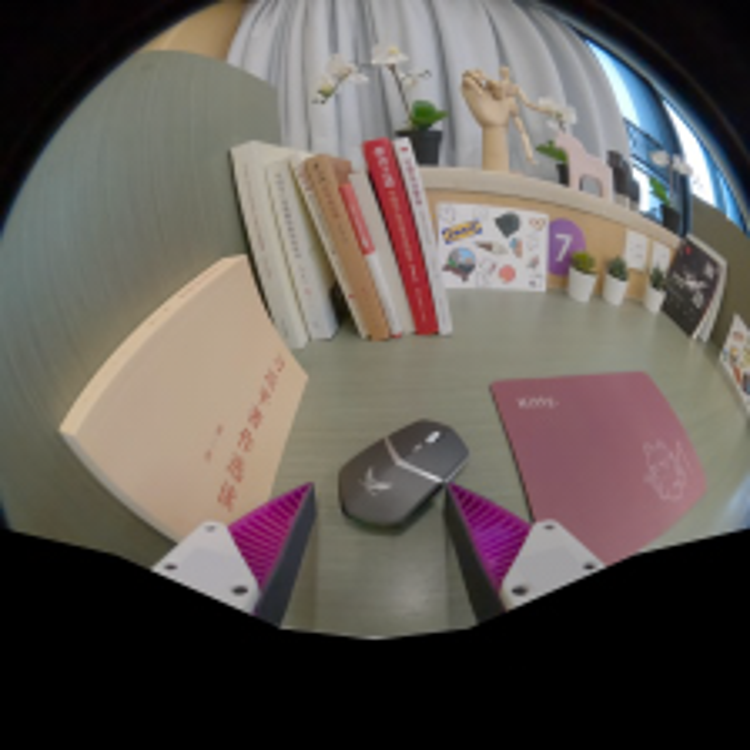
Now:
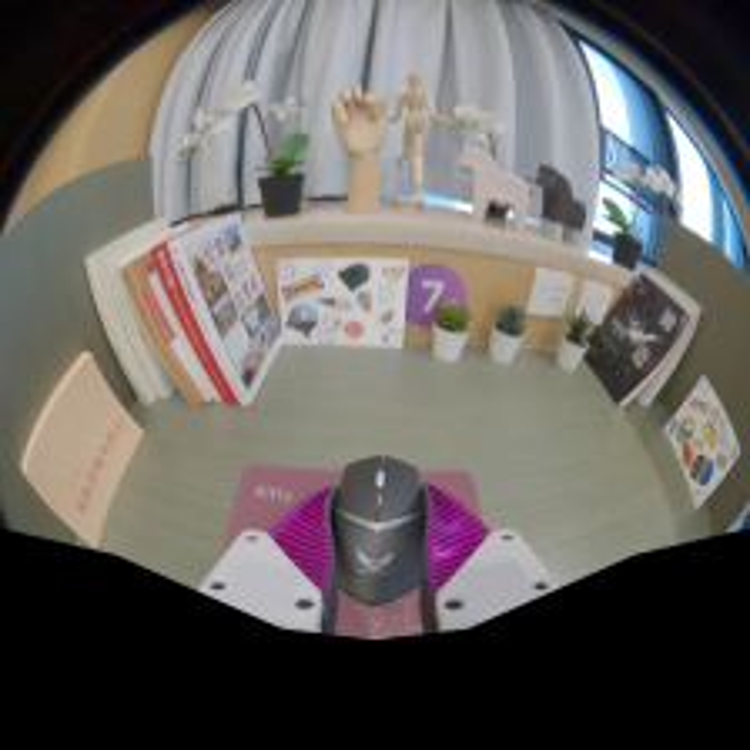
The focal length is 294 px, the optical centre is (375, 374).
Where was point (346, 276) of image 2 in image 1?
[501, 223]
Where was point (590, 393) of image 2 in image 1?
[673, 329]
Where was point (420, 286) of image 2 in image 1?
[555, 238]
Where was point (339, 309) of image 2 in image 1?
[495, 254]
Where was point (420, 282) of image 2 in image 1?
[555, 235]
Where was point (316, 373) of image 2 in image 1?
[492, 308]
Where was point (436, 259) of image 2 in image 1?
[565, 215]
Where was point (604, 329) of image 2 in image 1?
[668, 281]
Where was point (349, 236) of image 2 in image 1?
[503, 188]
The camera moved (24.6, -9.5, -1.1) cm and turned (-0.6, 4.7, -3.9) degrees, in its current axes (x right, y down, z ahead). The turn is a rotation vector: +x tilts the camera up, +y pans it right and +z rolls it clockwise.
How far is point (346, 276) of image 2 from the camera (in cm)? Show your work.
Same point in image 1: (501, 223)
Lens distortion: too large to triangulate
Estimated depth: about 44.9 cm
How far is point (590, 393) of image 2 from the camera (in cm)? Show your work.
Same point in image 1: (673, 329)
Lens distortion: too large to triangulate
Estimated depth: about 42.8 cm
